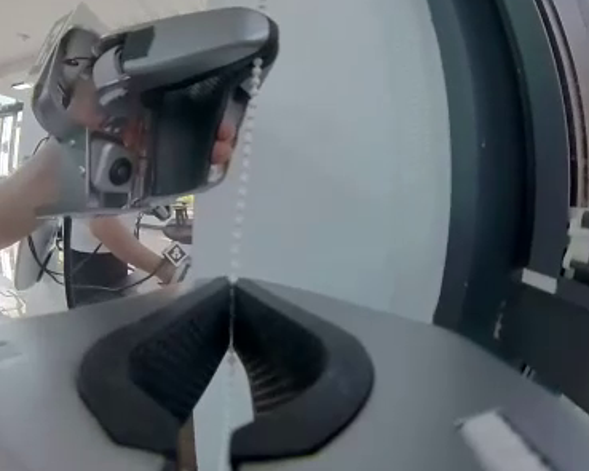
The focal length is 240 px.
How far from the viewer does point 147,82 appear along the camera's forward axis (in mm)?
90

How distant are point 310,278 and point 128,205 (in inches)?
6.04

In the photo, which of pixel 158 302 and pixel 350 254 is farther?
pixel 350 254

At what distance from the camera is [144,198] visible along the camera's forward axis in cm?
14.3

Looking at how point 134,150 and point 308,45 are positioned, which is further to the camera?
point 308,45

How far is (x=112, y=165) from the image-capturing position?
0.357 ft

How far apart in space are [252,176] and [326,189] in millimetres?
61

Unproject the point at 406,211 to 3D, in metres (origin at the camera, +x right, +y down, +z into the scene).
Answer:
(0.096, -0.017, 0.207)

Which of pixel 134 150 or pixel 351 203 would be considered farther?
pixel 351 203

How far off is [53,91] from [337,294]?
25.3cm

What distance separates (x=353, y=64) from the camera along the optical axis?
176mm

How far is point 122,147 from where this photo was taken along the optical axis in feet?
0.37

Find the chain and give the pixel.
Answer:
(249, 134)

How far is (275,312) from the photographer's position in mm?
91

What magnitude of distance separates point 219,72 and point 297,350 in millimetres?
126

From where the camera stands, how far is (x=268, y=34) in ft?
0.28

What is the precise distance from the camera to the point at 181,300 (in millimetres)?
87

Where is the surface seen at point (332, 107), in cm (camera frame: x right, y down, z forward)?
(3.6, -10.2, 18.3)
